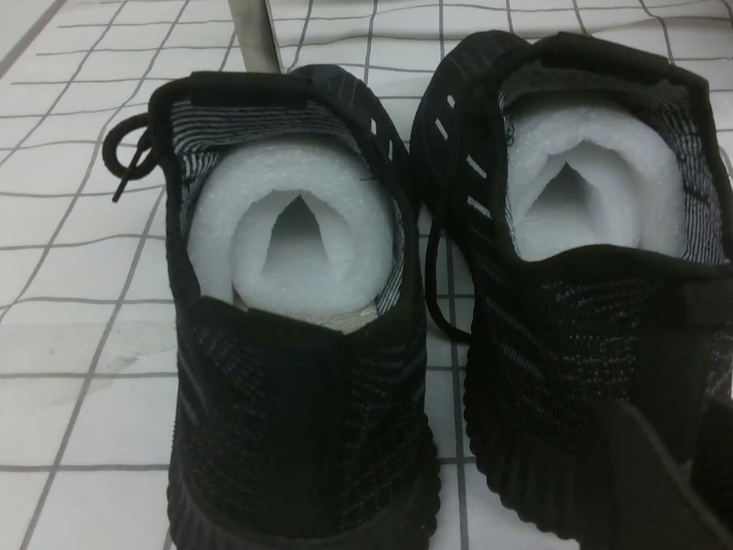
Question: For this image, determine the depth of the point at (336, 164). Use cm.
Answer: 25.8

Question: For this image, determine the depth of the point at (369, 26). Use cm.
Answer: 53.5

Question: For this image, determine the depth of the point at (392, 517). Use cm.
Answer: 20.8

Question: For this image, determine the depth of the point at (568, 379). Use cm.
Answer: 20.3

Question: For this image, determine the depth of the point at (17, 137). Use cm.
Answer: 47.9

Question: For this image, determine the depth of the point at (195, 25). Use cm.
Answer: 59.1

